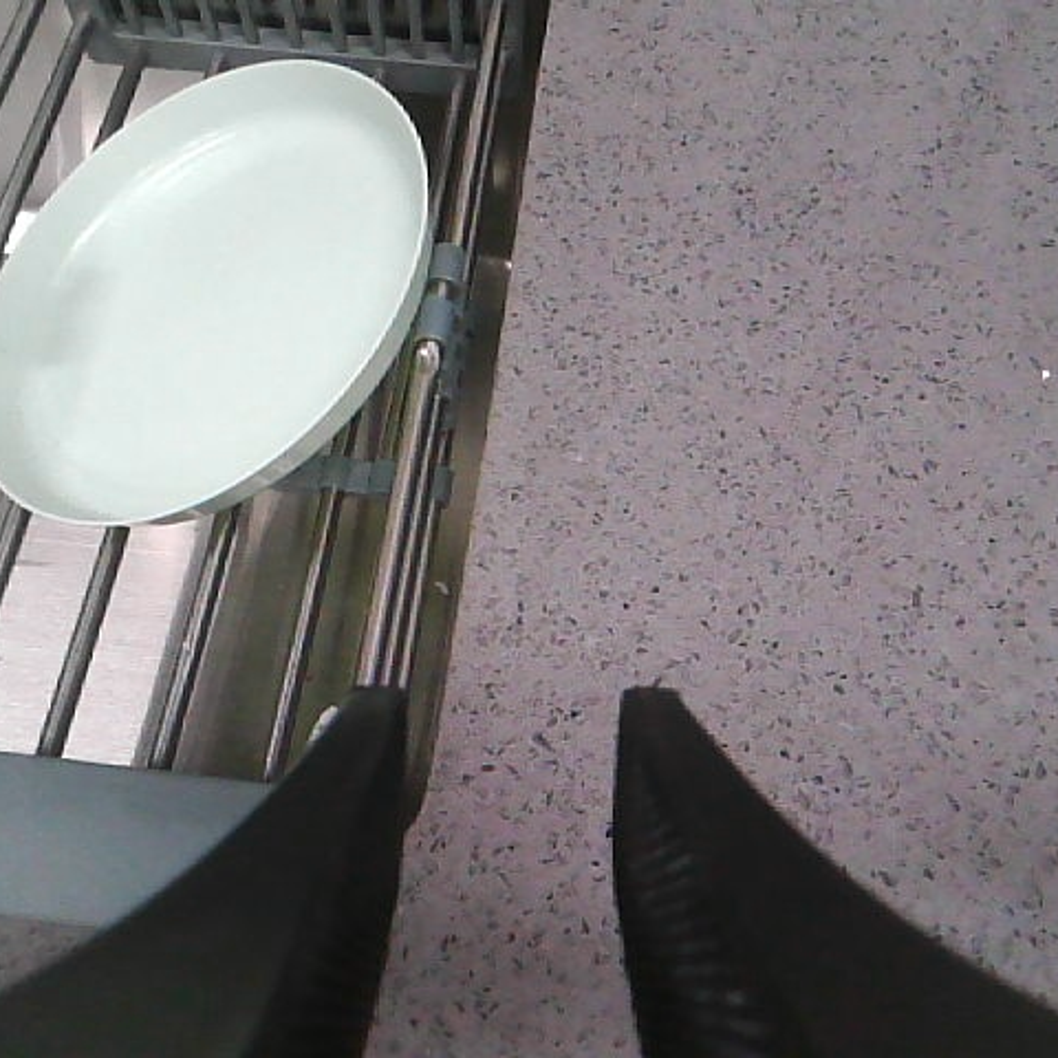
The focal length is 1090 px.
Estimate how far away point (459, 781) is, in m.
0.282
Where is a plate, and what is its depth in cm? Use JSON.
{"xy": [201, 307], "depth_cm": 39.0}
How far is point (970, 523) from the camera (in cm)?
30.0
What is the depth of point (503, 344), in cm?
33.3
